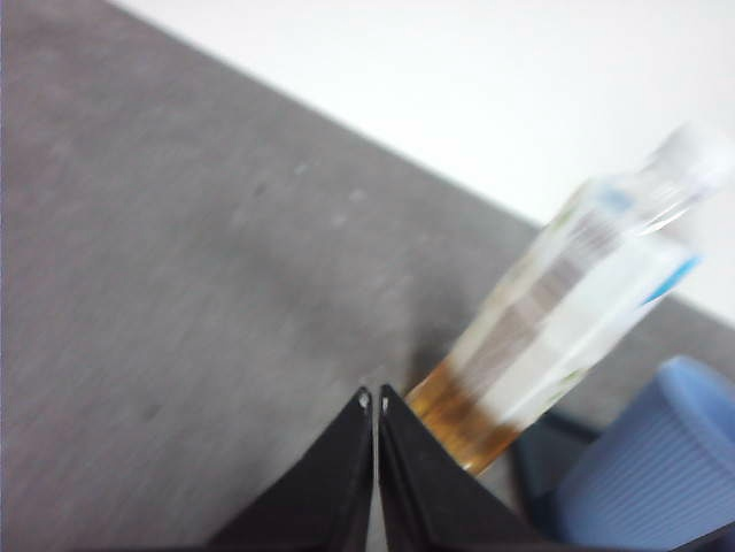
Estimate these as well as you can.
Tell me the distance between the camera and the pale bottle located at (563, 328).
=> 253 millimeters.
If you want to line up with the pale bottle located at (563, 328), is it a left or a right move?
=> Right.
